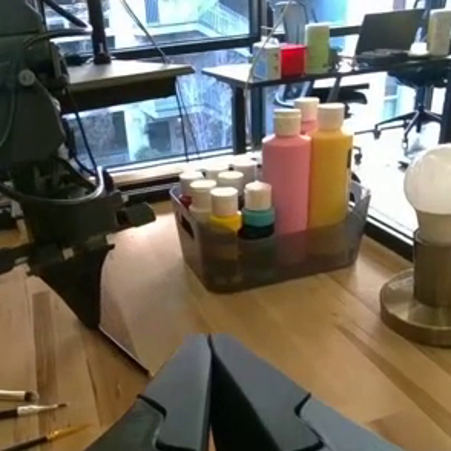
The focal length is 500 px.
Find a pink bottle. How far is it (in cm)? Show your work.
Pixel: (286, 144)
Edge pixels: (286, 109), (286, 232)
Size in the image = 232 − 109 = 123 px
Physical size ≈ 12.5 cm
Distance from the camera = focal length × physical size / size in the image = 500 × 12.5 / 123 = 50.8 cm
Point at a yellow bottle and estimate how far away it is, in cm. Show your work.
Pixel: (330, 175)
Edge pixels: (329, 225), (332, 105)
Size in the image = √((332 − 329)² + (225 − 105)²) = 120 px
Physical size ≈ 12.3 cm
Distance from the camera = focal length × physical size / size in the image = 500 × 12.3 / 120 = 51.2 cm
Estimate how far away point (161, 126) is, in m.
3.525
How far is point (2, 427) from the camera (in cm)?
37.4
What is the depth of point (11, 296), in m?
0.554
